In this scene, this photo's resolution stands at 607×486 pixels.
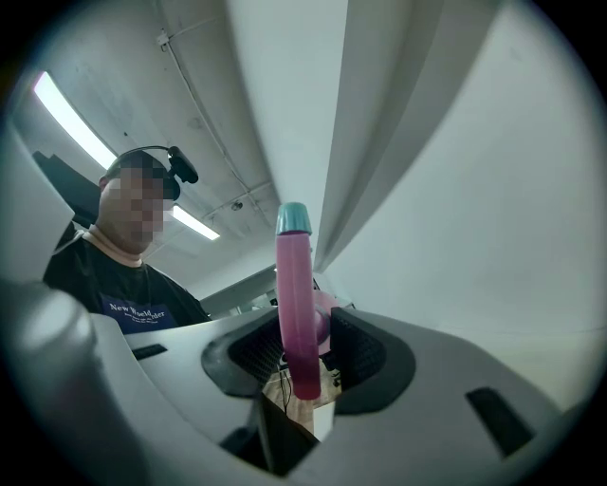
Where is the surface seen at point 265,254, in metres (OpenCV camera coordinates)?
(-1.141, 0.425, 3.702)

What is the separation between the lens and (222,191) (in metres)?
2.303

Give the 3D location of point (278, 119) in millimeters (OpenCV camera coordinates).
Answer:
(-148, -601, 586)

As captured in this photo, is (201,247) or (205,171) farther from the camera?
(201,247)

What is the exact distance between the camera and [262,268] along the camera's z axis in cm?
361.3

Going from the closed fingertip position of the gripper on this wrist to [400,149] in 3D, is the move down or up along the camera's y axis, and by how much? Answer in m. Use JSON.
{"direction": "up", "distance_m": 0.305}

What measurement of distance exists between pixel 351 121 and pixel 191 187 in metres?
2.632

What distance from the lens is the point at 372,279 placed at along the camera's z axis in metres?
0.884

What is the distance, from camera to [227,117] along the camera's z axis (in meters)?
1.223

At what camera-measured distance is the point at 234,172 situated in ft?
6.201

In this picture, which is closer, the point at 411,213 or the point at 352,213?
the point at 411,213

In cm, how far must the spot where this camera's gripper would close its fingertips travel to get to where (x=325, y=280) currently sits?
313.3

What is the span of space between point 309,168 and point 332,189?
129mm

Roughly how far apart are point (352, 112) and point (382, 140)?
0.150 meters

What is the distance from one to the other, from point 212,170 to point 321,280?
3.164 metres

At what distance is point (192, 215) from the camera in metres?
1.837

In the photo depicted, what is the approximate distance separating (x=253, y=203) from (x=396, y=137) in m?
2.772

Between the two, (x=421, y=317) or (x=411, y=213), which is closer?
(x=411, y=213)

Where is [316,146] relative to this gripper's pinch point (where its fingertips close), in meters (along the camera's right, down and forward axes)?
(0.034, -0.350, 0.307)

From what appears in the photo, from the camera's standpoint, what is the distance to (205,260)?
3.583 metres

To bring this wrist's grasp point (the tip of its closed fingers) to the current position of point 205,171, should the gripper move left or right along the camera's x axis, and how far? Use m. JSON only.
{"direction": "left", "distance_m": 1.591}

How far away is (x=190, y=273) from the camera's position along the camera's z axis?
3.441 metres

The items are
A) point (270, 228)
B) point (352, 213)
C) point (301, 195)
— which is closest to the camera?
point (352, 213)

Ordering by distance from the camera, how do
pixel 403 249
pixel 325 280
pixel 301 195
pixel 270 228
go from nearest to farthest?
pixel 403 249 → pixel 301 195 → pixel 325 280 → pixel 270 228

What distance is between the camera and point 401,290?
61.0 cm

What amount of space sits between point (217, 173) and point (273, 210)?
5.045 feet

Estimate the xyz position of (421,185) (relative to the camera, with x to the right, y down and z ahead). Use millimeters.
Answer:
(311, -146, 317)
